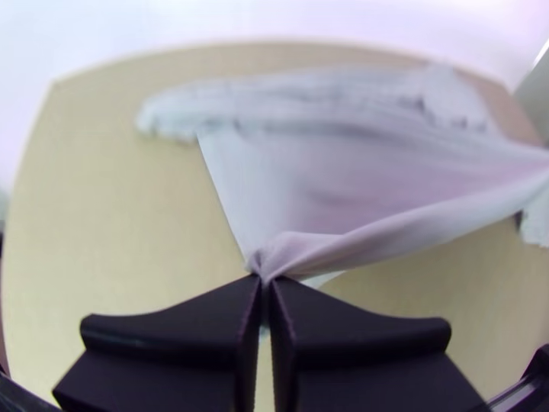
In this picture, how far from the camera is pixel (258, 207)? I need it in inches. Return JSON.
Answer:
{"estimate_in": 10.3}
Give the 3D distance separating pixel (150, 217) and pixel (194, 184). I need it in inches. Return JSON.
Answer:
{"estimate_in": 2.2}
How much deeper does pixel (363, 47) sit in the image than pixel (194, 184)? I need it in inches. Return JSON.
Answer:
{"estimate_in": 6.6}
What's the z-distance of pixel (252, 72) from the camera? I need it in inches. Return JSON.
Answer:
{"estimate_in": 13.9}
Compute the norm of the vector from pixel (363, 47) to pixel (252, 72). I need it in inches. Return JSON.
Answer:
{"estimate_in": 10.0}
between pixel (150, 217) and pixel (371, 46) which is further from camera
Return JSON.
Answer:
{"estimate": "pixel (371, 46)"}
Depth to pixel (119, 134), please. I need it in inches. Return JSON.
Answer:
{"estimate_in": 11.2}
